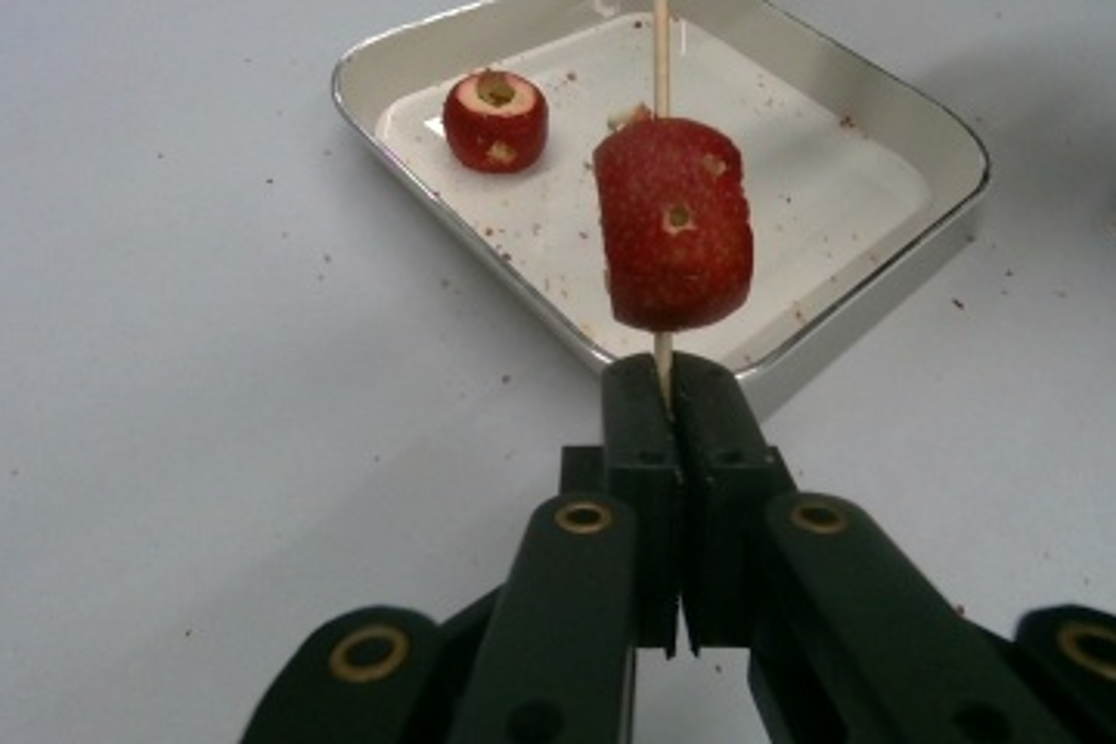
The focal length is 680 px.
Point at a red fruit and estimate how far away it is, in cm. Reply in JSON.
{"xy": [668, 162], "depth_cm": 7.8}
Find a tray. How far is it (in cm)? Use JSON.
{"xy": [863, 162], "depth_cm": 21.3}
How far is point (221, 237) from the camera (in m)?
0.171
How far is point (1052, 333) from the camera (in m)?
0.183
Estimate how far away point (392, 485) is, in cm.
13.8
